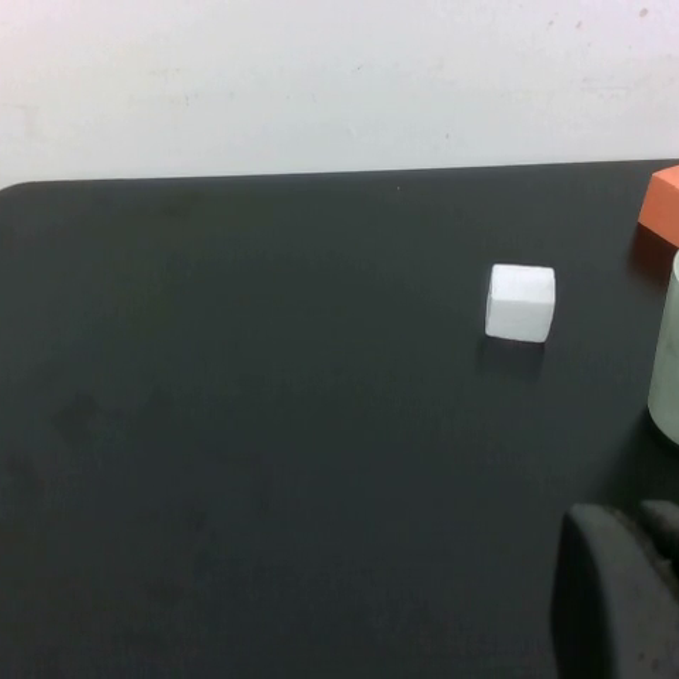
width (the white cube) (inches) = 1.4
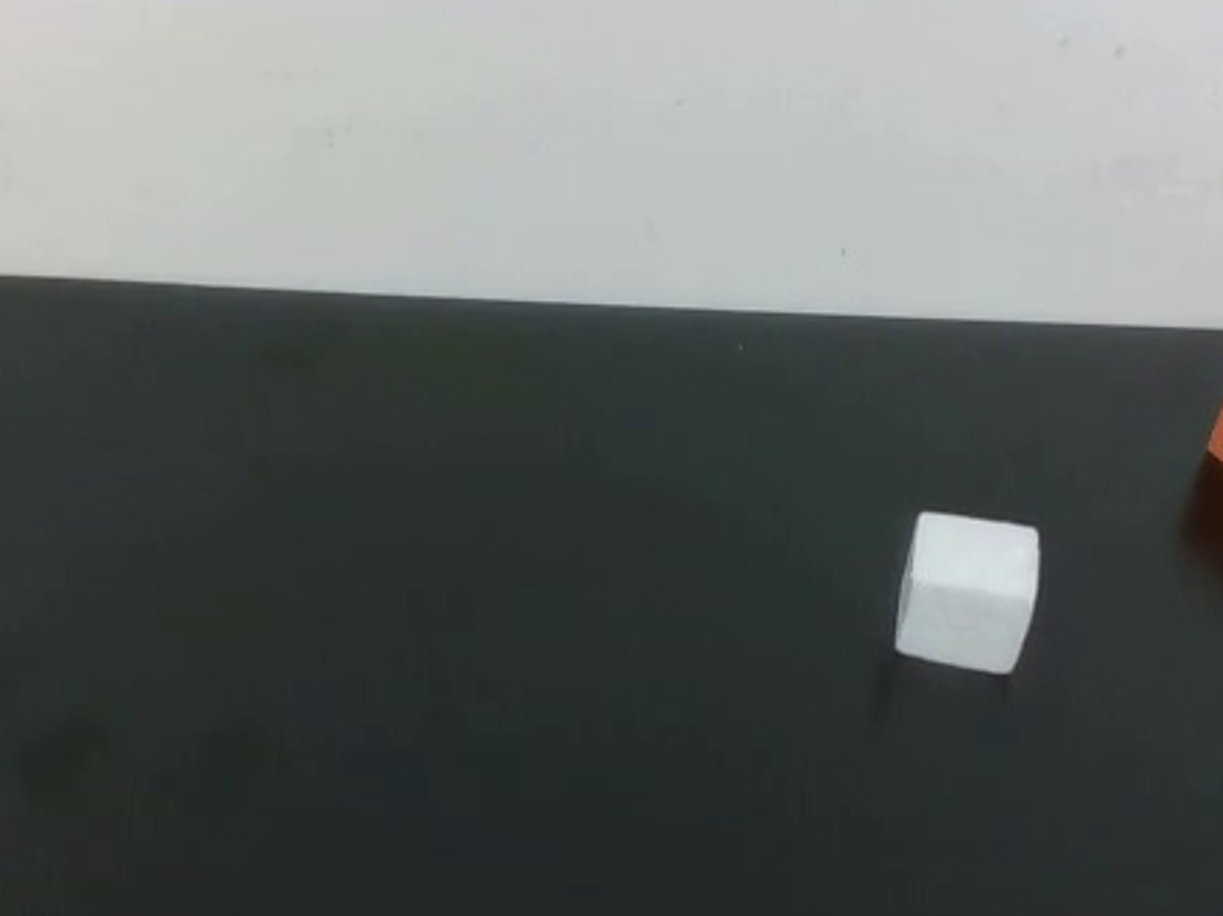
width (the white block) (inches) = 1.4
